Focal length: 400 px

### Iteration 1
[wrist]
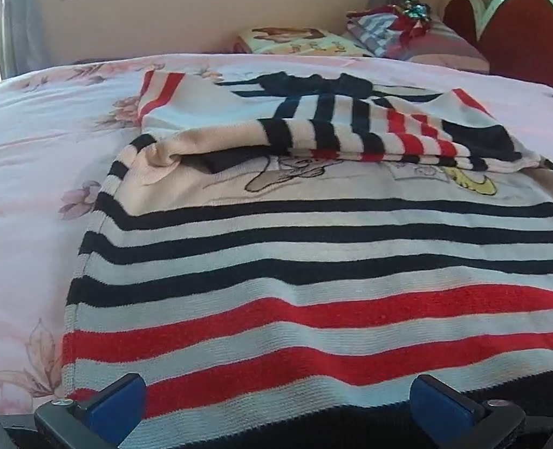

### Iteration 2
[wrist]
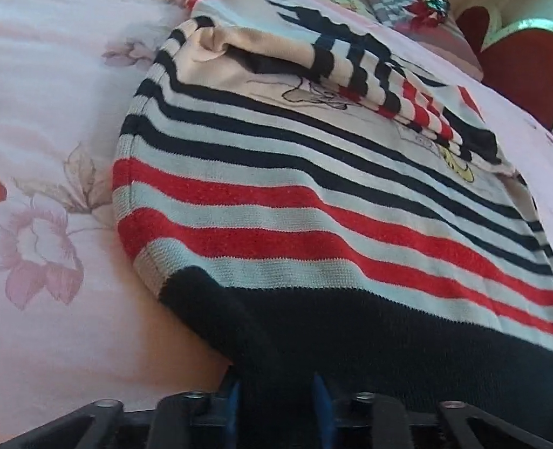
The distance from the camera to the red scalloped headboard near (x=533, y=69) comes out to 146.4 cm.
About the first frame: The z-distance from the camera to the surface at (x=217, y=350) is 18.0 cm.
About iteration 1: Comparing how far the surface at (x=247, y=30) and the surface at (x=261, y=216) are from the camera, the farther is the surface at (x=247, y=30).
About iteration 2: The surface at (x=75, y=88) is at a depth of 23.3 cm.
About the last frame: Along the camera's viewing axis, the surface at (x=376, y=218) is 26.1 cm out.
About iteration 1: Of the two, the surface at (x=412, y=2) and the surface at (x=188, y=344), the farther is the surface at (x=412, y=2).
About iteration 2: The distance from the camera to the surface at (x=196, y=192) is 20.7 cm.
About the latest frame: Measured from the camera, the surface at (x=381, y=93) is 36.2 cm away.
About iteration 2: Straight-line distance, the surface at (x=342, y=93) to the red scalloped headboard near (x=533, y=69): 166.1 cm.
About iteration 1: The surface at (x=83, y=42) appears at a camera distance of 175.5 cm.
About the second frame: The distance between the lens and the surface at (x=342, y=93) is 37.2 cm.
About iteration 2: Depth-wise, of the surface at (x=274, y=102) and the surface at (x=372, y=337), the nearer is the surface at (x=372, y=337).
